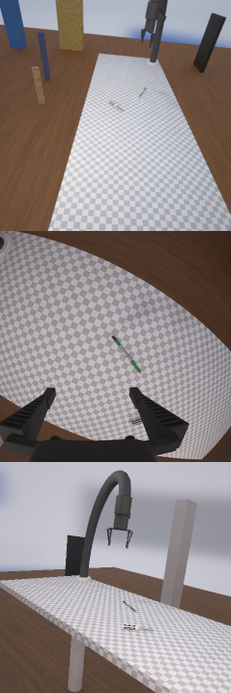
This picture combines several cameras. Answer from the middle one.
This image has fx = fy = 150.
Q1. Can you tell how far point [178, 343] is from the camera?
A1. About 0.395 m.

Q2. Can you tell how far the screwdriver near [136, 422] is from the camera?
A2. About 0.412 m.

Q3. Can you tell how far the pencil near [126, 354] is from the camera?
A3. About 0.372 m.

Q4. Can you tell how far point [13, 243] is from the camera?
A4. About 0.275 m.

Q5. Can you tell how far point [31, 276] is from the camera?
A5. About 0.307 m.

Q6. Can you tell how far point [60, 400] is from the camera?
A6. About 0.380 m.

